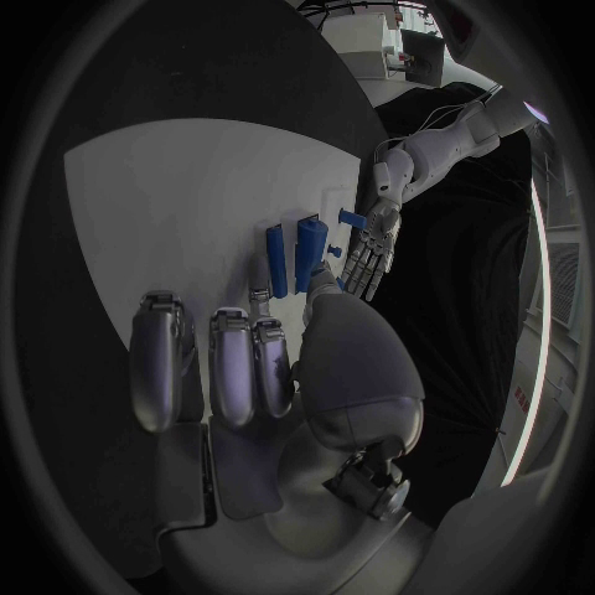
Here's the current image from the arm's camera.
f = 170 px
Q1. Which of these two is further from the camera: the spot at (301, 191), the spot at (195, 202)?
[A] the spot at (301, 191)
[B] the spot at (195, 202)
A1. A

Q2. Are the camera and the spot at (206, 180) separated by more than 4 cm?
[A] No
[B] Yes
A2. B

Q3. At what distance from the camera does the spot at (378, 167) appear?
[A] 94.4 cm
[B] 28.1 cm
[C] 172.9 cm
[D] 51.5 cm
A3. B

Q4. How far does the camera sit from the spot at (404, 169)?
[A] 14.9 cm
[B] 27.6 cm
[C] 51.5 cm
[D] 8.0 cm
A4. B

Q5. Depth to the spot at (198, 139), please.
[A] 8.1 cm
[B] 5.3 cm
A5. A

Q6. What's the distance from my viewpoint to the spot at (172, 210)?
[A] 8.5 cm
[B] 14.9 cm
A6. A

